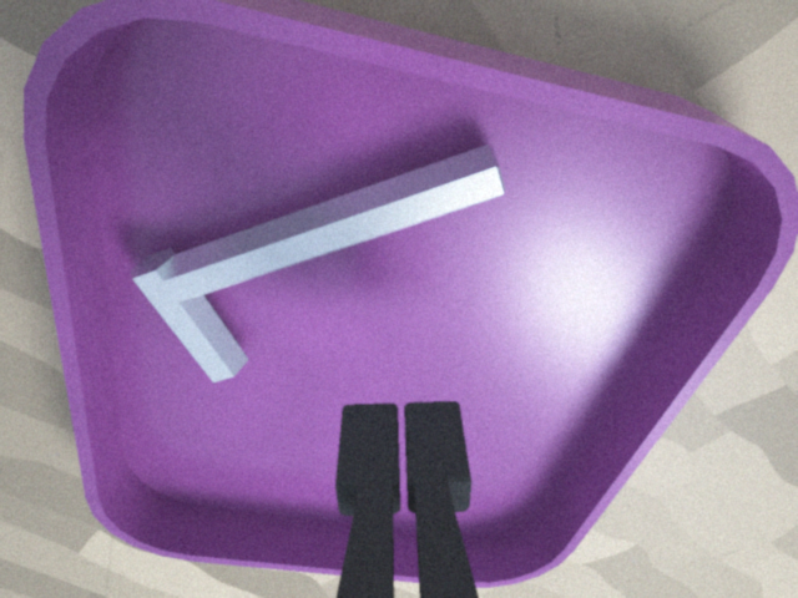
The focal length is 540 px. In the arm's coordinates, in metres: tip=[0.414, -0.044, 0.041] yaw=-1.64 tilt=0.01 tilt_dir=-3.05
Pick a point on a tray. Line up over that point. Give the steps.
Tray: at (418, 313)
Going straight down, the gripper lands at: (398, 335)
Offset right in the picture ≈ 0.005 m
Offset up in the picture ≈ 0.005 m
Picture right, in the arm's axes = (cos(yaw), sin(yaw)) = (cos(-1.64), sin(-1.64)) = (-0.069, -0.998)
Picture up, in the arm's axes = (-sin(yaw), cos(yaw)) = (0.998, -0.069)
Move = offset right × picture right + offset up × picture up = 0.005 × (-0.069, -0.998) + 0.005 × (0.998, -0.069) = (0.005, -0.005) m
Target = tip + move = (0.414, -0.044) + (0.005, -0.005) = (0.419, -0.049) m
Distance to move = √(0.005² + (-0.005)²) = 0.007 m
Lined up before moving (within 0.02 m)? 0.007 < 0.02, so yes
